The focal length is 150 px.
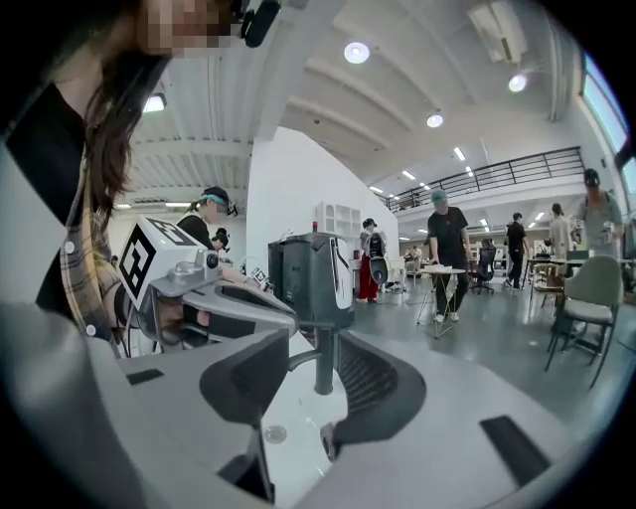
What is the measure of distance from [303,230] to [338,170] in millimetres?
1732

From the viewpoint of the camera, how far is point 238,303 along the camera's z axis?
0.128 metres

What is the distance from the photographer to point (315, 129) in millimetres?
4401

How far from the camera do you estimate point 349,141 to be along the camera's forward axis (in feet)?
16.316

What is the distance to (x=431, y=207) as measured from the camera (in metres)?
4.188

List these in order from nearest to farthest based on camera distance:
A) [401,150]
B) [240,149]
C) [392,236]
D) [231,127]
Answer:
1. [231,127]
2. [240,149]
3. [392,236]
4. [401,150]

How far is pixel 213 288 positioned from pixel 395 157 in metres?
7.147

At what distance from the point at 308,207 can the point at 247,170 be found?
1378 mm

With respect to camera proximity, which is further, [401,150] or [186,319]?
[401,150]

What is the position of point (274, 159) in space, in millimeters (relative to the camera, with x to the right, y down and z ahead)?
(-668, -1623, 2206)

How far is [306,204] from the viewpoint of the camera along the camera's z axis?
252.8 cm

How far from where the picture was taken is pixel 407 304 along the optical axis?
2.204 metres

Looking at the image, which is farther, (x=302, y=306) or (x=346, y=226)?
(x=346, y=226)

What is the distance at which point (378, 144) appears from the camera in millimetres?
4928

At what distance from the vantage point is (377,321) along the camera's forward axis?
5.534 feet

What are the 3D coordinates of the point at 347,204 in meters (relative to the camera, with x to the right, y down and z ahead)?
(0.691, -1.114, 3.049)

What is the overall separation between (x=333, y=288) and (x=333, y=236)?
546 millimetres

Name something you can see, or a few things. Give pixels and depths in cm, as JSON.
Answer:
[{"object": "faucet", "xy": [323, 359], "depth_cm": 29.0}]
